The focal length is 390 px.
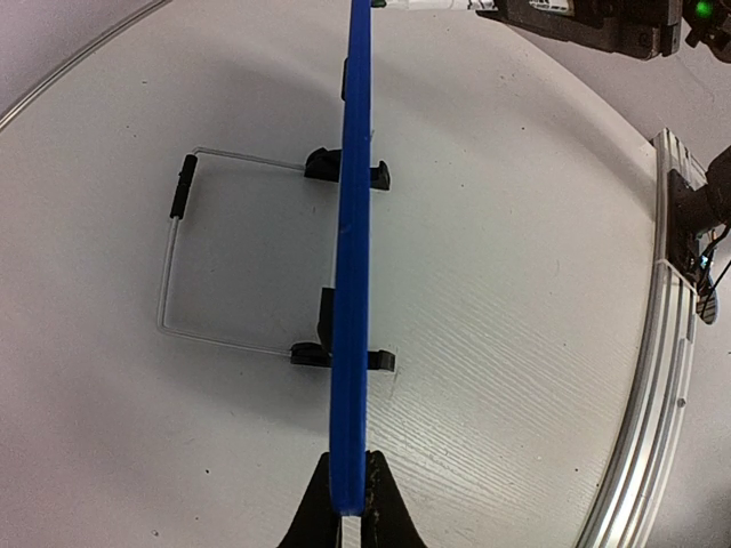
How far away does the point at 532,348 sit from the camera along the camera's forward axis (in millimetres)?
320

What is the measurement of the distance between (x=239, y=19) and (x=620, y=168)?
547 millimetres

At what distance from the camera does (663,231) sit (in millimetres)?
424

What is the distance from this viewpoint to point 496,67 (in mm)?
461

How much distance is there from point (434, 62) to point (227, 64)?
248 mm

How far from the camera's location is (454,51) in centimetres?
45.1

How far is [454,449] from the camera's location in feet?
0.896

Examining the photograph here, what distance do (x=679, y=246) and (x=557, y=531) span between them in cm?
40.5

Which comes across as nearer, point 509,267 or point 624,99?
point 509,267

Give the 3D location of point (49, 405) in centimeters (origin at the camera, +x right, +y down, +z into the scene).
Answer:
(-22.7, 10.3, 21.4)

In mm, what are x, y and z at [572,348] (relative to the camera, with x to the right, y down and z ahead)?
(209, 79, 329)

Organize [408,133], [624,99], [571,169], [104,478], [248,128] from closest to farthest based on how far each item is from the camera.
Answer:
1. [104,478]
2. [248,128]
3. [408,133]
4. [571,169]
5. [624,99]

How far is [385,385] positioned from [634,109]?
62.6cm

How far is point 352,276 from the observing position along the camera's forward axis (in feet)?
0.216

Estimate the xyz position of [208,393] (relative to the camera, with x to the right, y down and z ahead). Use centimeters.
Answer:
(-10.3, 8.8, 24.9)

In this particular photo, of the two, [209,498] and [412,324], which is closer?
[209,498]

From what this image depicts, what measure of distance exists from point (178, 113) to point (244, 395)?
262 millimetres

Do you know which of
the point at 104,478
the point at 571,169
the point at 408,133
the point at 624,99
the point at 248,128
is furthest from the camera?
the point at 624,99

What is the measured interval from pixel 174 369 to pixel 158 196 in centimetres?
14.2

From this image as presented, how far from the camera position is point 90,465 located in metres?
0.208

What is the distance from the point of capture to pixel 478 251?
1.119 feet

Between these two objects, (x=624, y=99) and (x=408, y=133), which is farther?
(x=624, y=99)

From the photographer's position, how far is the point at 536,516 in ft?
0.867
